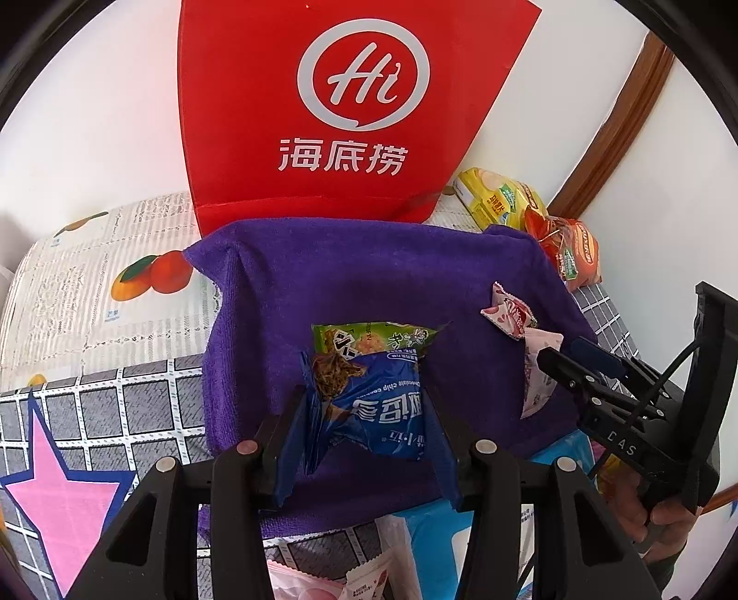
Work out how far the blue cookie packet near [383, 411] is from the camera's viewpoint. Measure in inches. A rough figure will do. 4in from the camera.
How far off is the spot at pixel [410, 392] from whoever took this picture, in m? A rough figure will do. Approximately 0.11m.
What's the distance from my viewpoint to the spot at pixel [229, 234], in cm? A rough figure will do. 18cm or so.
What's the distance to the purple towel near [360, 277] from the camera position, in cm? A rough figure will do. 23cm from the camera.
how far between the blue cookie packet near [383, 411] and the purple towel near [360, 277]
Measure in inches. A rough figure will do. My estimate is 6in.
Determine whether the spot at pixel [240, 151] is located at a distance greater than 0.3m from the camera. no
